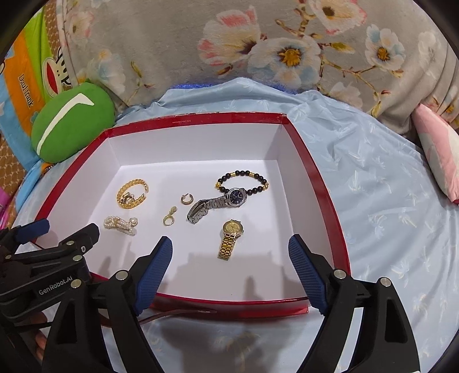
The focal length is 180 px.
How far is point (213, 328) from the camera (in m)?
0.14
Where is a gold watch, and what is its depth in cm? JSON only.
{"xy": [233, 229], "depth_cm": 20.1}
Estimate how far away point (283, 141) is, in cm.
25.4
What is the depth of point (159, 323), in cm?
13.7
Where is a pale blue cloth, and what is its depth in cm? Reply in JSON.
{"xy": [375, 196], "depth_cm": 23.8}
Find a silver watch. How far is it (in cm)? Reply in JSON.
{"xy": [236, 197], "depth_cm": 23.6}
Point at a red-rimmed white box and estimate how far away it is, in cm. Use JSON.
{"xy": [180, 154], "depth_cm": 30.3}
